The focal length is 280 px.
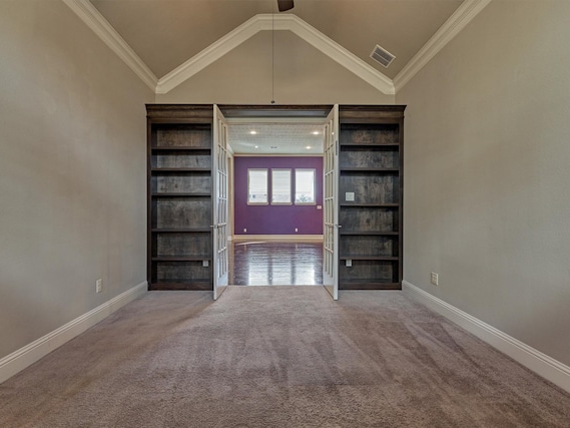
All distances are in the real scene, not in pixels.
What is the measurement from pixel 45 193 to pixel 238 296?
2194 mm

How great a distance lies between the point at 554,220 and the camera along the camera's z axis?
1.76 meters

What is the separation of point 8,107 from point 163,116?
2.08m

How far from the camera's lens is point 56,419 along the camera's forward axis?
1.37 m

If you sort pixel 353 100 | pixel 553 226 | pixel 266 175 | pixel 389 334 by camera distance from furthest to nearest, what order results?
pixel 266 175 > pixel 353 100 > pixel 389 334 > pixel 553 226

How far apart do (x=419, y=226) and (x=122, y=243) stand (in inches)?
132

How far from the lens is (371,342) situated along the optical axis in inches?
88.9

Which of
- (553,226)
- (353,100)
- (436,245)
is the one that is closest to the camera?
(553,226)

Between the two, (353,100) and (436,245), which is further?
(353,100)

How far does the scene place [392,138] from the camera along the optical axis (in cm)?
397

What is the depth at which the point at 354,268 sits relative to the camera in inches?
157

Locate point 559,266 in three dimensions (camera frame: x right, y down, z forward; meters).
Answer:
(1.61, 0.31, 1.73)

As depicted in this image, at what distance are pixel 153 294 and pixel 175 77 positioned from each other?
2860 mm

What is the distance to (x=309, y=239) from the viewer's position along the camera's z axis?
9848 mm

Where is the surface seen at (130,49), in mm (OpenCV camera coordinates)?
(-1685, -1788, 3036)

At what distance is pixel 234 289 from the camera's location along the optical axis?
12.4 feet

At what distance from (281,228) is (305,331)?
293 inches

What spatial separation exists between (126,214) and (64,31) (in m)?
1.73

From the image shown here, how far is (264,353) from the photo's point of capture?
2.06 metres

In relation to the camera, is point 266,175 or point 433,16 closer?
point 433,16

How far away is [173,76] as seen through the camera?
12.3 feet

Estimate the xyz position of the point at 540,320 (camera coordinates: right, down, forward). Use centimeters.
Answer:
(160, 67, 185)

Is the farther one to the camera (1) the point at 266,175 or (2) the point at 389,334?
(1) the point at 266,175
